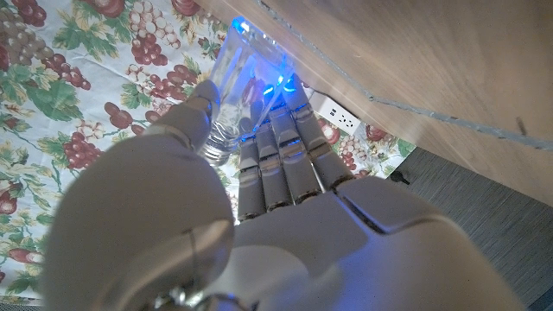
[INFO] estimated 3D distance, the spot at pixel (x=435, y=87) to the spot at pixel (x=391, y=29): 6.6 centimetres
[INFO] the spot at pixel (x=44, y=63) → the spot at pixel (x=154, y=85) length: 17.9 centimetres
[INFO] nearer of the spot at pixel (x=55, y=143) and the spot at pixel (x=435, y=87): The spot at pixel (x=435, y=87)
[INFO] the spot at pixel (x=422, y=172) rearward offset from the spot at pixel (x=44, y=63): 103.9 centimetres
[INFO] the spot at pixel (x=391, y=29)/the spot at pixel (x=232, y=174) farther from lens: The spot at pixel (x=232, y=174)
[INFO] depth at the spot at pixel (x=154, y=85): 41.9 centimetres
